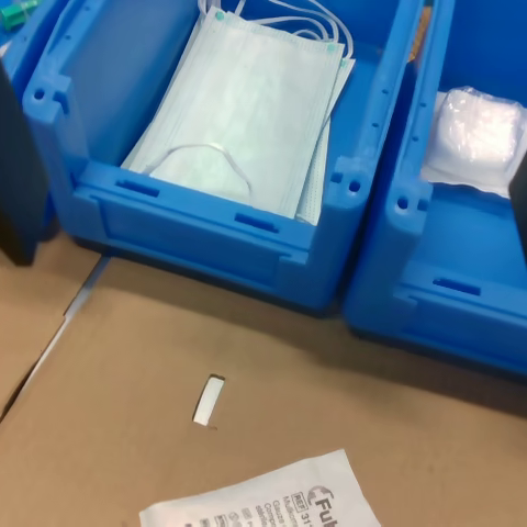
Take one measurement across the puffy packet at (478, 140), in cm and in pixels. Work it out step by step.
Real size ~ 6.0 cm
Edge pixels: (469, 186), (488, 94)
Apparent size = sqrt((488 - 469)**2 + (186 - 94)**2) = 94 px
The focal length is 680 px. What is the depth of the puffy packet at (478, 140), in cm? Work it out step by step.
Distance = focal length * real size / apparent size = 680 * 6.0 / 94 = 43.4 cm
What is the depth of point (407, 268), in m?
0.310
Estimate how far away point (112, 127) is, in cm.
36.3
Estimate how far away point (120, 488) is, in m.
0.290
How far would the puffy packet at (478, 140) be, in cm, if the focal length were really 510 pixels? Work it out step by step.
Distance = focal length * real size / apparent size = 510 * 6.0 / 94 = 32.6 cm
